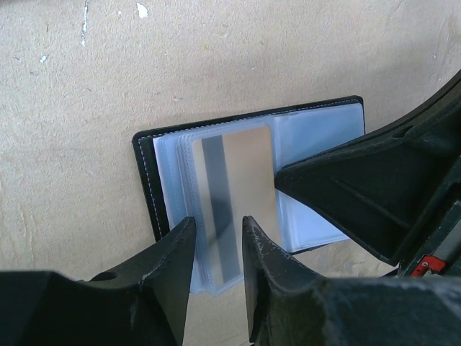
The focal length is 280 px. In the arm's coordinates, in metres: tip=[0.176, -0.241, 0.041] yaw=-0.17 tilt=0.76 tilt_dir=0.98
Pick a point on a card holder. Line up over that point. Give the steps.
Card holder: pixel (305, 130)
Where the gripper would land: (213, 217)
Gap right in the picture ~ 0.066 m
Gap up in the picture ~ 0.049 m
Picture right, in the arm's axes = (cos(yaw), sin(yaw)) = (cos(-0.17), sin(-0.17)) = (0.986, -0.169)
Picture up, in the arm's axes = (-sin(yaw), cos(yaw)) = (0.169, 0.986)
Move = gap right * picture right + gap up * picture up = 0.066 * (0.986, -0.169) + 0.049 * (0.169, 0.986) = (0.073, 0.037) m
Goal = tip + move = (0.176, -0.241) + (0.073, 0.037) = (0.249, -0.204) m
Length of the move = sqrt(0.073**2 + 0.037**2) = 0.082 m
Lined up already (within 0.02 m)? 0.082 >= 0.02, so no
